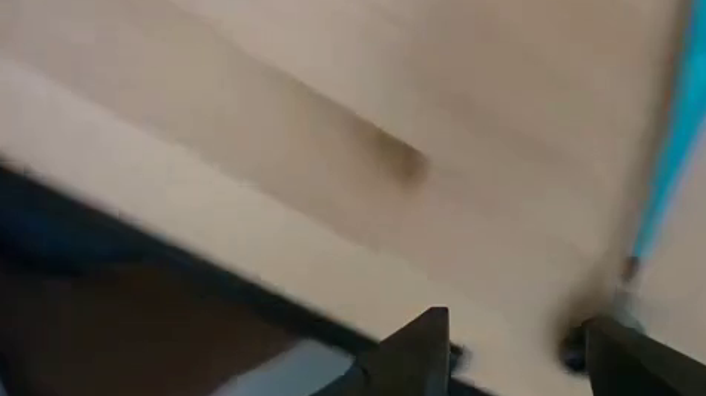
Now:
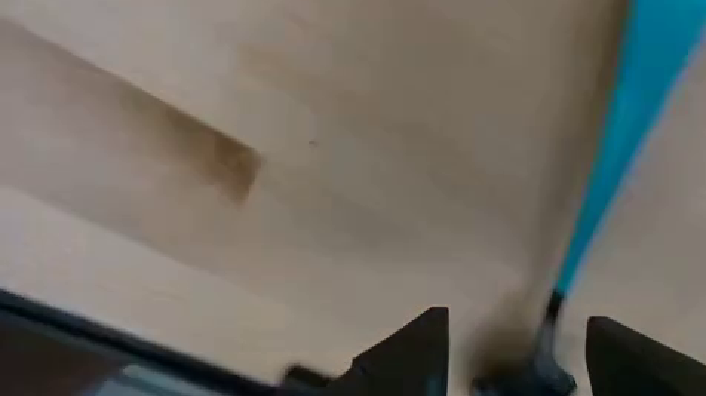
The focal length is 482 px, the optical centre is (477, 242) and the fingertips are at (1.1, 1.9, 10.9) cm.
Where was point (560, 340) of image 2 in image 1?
[636, 298]
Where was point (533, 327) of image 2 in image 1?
[611, 289]
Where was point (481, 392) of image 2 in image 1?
[568, 351]
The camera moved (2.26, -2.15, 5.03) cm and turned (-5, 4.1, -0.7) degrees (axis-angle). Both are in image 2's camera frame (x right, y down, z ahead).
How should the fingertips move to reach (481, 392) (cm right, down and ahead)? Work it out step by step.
Match in image 1: (568, 351)
Lens distortion: small
Without the rotation = (568, 351) rotated by (5, -4.1, 0.7) degrees = (530, 307)
Disparity in y = 307 − 392 = -85 px
Pixels from centre = 307 − 242 = 65 px
Depth = (focal length × move down − pixels from centre × move ahead) ÷ disparity = (482 × (-2.15) − 65 × 5.03) ÷ (-85) = (-1036.3 − 326.95) ÷ (-85) = -1363.25 ÷ (-85) = 16.0 cm
Right of the camera = (x − centre x) × depth ÷ focal length = (481 − 477) × 16.0 ÷ 482 = 0.1 cm
Down from the camera = (y − centre y) × depth ÷ focal length = (392 − 242) × 16.0 ÷ 482 = 5.0 cm
Offset = (right, down, depth) − fingertips = (0.1, 5.0, 16.0) − (1.1, 1.9, 10.9) = (-1.0, 3.1, 5.1) cm
Between the fingers? no
